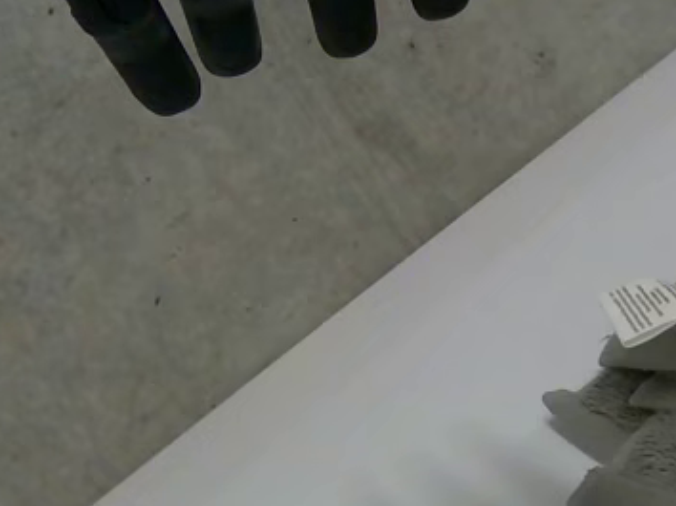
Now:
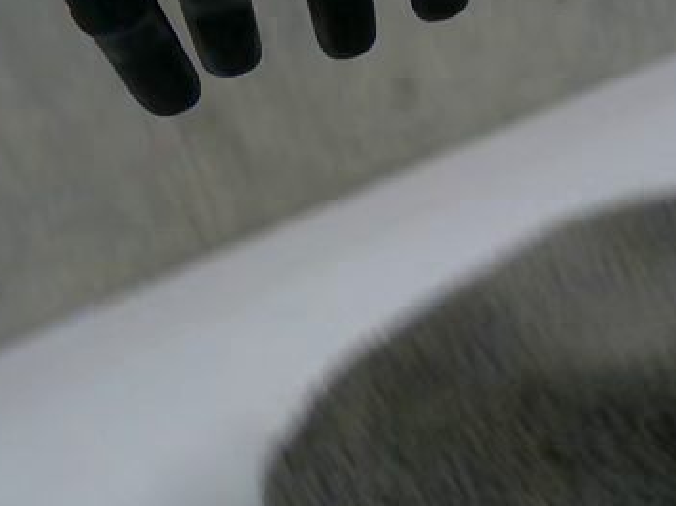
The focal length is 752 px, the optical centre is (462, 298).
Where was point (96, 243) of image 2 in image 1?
[318, 261]
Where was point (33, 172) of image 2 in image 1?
[258, 211]
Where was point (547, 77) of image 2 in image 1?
[669, 17]
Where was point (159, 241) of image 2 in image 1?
[367, 248]
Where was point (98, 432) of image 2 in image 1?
[402, 405]
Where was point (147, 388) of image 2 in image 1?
[424, 364]
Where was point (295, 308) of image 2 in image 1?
[520, 274]
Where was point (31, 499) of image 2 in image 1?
[377, 462]
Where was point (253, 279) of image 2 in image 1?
[465, 261]
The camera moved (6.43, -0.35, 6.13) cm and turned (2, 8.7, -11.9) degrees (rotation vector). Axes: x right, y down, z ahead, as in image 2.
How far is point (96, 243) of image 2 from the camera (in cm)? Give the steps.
In image 1: (318, 261)
Lens distortion: small
Without the rotation = (318, 261) rotated by (-2, -8.7, 11.9) degrees = (205, 244)
Parallax in x = 205 - 96 = 109 px
Pixels from centre = 205 - 462 = -257 px
Depth = (focal length * move right - pixels from centre * move ahead) / parallax = (752 * 6.43 - (-257) * 6.13) / 109 = (4835.36 - (-1575.41)) / 109 = 6410.77 / 109 = 58.8 cm
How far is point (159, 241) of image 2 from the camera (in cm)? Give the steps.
In image 1: (367, 248)
Lens distortion: small
Without the rotation = (367, 248) rotated by (-2, -8.7, 11.9) degrees = (259, 242)
Parallax in x = 259 - 159 = 100 px
Pixels from centre = 259 - 462 = -203 px
Depth = (focal length * move right - pixels from centre * move ahead) / parallax = (752 * 6.43 - (-203) * 6.13) / 100 = (4835.36 - (-1244.39)) / 100 = 6079.75 / 100 = 60.8 cm
